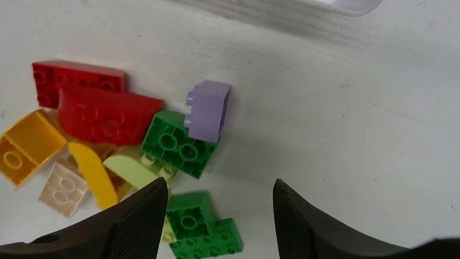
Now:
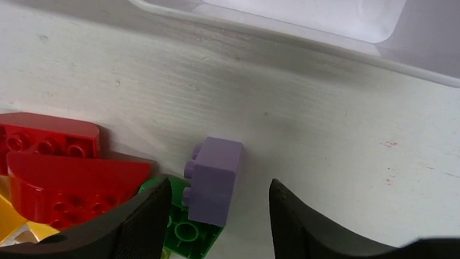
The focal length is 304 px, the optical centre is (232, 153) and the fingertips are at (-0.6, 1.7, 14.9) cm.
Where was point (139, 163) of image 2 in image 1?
[153, 98]
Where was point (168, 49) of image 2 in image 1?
[177, 11]
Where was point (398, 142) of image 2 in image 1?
[349, 84]
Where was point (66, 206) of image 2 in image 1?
[100, 123]
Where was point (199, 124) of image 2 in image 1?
[199, 70]
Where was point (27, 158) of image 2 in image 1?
[73, 87]
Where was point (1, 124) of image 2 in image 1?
[50, 66]
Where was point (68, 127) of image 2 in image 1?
[101, 69]
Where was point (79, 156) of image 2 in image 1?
[109, 90]
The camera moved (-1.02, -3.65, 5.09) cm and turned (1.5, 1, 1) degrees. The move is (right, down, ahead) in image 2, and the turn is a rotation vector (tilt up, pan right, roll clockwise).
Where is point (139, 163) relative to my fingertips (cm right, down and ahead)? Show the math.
Match in image 1: (153, 98)
Lens distortion: small
With the camera's turn undone = (153, 98) rotated by (-1.5, -1, -1) degrees = (147, 107)
Shift in y = 107 - 163 = -56 px
Pixels from centre = 107 - 153 = -46 px
Depth = (focal length * move down - pixels from centre * move ahead) / shift = (304 * (-3.65) - (-46) * 5.09) / (-56) = (-1109.6 - (-234.14)) / (-56) = -875.46 / (-56) = 15.6 cm
Right of the camera = (x - centre x) * depth / focal length = (139 - 232) * 15.6 / 304 = -4.8 cm
Down from the camera = (y - centre y) * depth / focal length = (163 - 153) * 15.6 / 304 = 0.5 cm
From the fingertips = (right, down, depth) - fingertips = (-4.8, 0.5, 15.6) - (-0.6, 1.7, 14.9) = (-4.2, -1.2, 0.7) cm
Is that point where the fingertips would close? maybe
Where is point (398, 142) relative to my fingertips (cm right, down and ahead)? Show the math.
Match in image 1: (349, 84)
Lens distortion: small
With the camera's turn undone = (349, 84) rotated by (-1.5, -1, -1) degrees = (341, 91)
Shift in x = 341 - 398 = -57 px
Pixels from centre = 341 - 232 = 109 px
Depth = (focal length * move right - pixels from centre * move ahead) / shift = (304 * (-1.02) - 109 * 5.09) / (-57) = (-310.08 - 554.81) / (-57) = -864.89 / (-57) = 15.2 cm
Right of the camera = (x - centre x) * depth / focal length = (398 - 232) * 15.2 / 304 = 8.3 cm
Down from the camera = (y - centre y) * depth / focal length = (142 - 153) * 15.2 / 304 = -0.5 cm
From the fingertips = (right, down, depth) - fingertips = (8.3, -0.5, 15.2) - (-0.6, 1.7, 14.9) = (8.9, -2.2, 0.3) cm
Is that point where the fingertips would close? no
